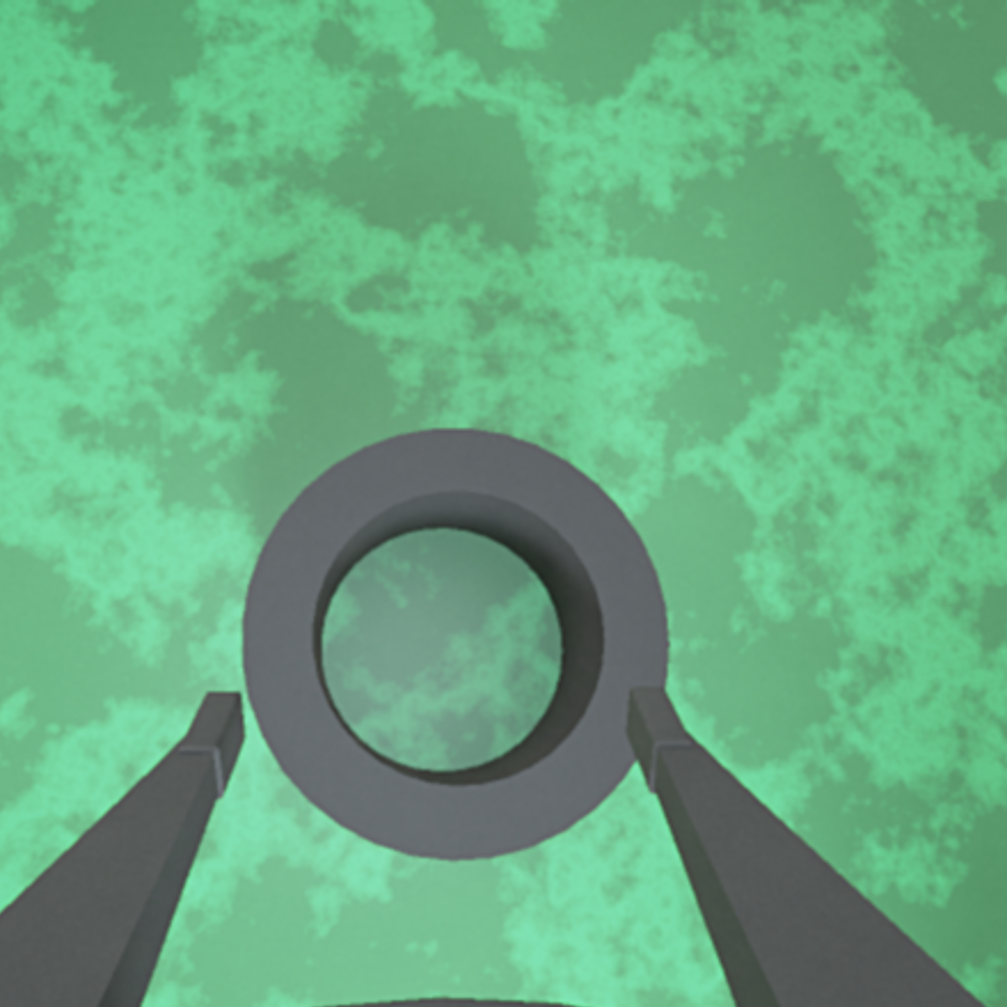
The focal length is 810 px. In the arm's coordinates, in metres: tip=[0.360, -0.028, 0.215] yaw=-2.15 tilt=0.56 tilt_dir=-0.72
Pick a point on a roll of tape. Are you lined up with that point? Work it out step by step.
Roll of tape: pixel (580, 589)
Spot straight below the gripper: (404, 708)
Gap right in the image ≈ 0.047 m
Gap up in the image ≈ 0.032 m
Image right, in the arm's axes = (cos(yaw), sin(yaw)) = (cos(-2.15), sin(-2.15)) = (-0.547, -0.837)
Image up, in the arm's axes = (-sin(yaw), cos(yaw)) = (0.837, -0.547)
Move = gap right × image right + gap up × image up = 0.047 × (-0.547, -0.837) + 0.032 × (0.837, -0.547) = (0.001, -0.057) m
New position = tip + move = (0.360, -0.028) + (0.001, -0.057) = (0.361, -0.085) m
Length of the move = √(0.001² + (-0.057)²) = 0.057 m
Lined up (within 0.02 m)? 0.057 ≥ 0.02, so no
